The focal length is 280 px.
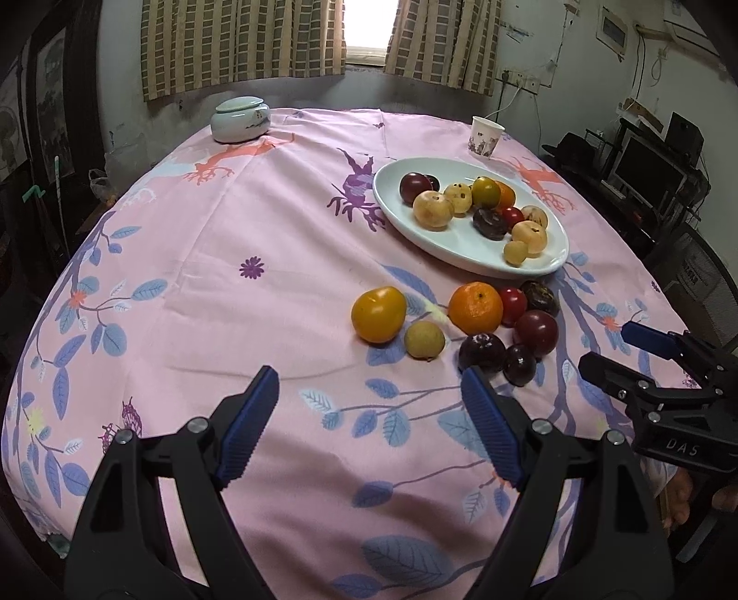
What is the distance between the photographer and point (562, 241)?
0.29 m

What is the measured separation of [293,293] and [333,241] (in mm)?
73

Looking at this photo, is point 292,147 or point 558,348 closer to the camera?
point 558,348

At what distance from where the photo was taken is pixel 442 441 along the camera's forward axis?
0.522 feet

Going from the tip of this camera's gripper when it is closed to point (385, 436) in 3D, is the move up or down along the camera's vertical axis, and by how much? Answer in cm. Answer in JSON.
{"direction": "down", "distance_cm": 5.5}

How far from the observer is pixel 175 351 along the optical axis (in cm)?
18.0

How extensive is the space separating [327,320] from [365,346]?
0.04 m

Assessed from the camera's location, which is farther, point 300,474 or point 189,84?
point 189,84

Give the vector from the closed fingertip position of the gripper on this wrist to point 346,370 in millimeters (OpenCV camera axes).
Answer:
(-15, 19, 59)

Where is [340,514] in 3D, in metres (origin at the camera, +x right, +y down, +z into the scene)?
(-0.015, 0.120, 0.119)

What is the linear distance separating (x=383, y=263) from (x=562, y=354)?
19.3cm

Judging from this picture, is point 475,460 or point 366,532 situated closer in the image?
point 366,532

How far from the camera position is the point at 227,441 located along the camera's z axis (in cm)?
6.7

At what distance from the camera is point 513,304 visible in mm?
217

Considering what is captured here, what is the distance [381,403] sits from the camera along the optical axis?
0.18 metres

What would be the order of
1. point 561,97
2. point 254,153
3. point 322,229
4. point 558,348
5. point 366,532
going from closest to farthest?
point 366,532
point 558,348
point 322,229
point 254,153
point 561,97

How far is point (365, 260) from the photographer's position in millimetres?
259

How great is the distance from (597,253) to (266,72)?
3.835 feet

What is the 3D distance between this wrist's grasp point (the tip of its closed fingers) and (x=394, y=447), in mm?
67

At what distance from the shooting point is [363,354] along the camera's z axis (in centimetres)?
20.0

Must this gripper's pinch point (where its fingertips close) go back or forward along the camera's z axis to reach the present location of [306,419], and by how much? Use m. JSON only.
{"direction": "forward", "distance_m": 0.034}

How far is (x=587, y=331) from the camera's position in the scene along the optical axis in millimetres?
233

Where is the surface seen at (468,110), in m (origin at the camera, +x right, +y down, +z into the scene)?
(0.457, -0.838, 1.048)

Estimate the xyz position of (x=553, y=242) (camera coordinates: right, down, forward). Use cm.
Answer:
(23.7, -6.5, 30.4)

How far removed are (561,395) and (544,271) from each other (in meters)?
0.12

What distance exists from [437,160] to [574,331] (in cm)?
30.9

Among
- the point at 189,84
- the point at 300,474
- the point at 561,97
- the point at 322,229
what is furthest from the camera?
the point at 561,97
